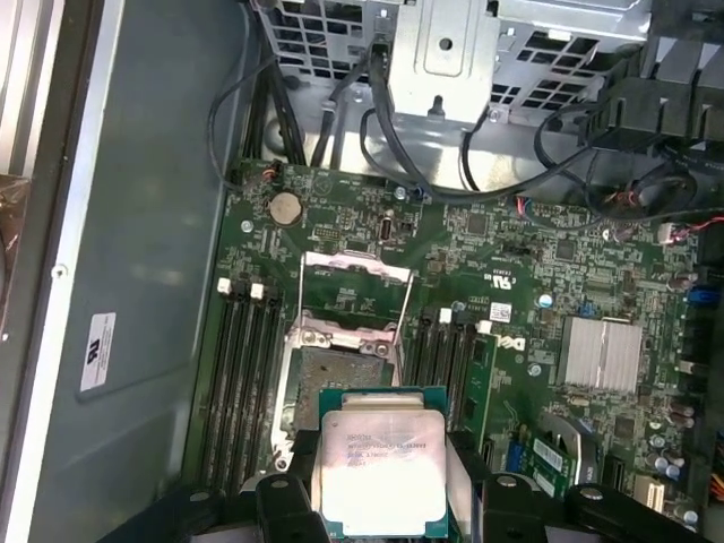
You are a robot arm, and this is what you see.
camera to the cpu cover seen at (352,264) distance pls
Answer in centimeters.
28.5 centimeters
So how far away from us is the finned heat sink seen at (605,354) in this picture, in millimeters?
271 millimeters
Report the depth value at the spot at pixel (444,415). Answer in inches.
6.3 inches
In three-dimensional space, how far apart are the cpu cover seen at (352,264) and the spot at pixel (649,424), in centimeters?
21.3 centimeters
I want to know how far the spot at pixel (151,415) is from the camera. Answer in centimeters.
23.5 centimeters
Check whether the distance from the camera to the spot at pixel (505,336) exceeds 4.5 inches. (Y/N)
Y
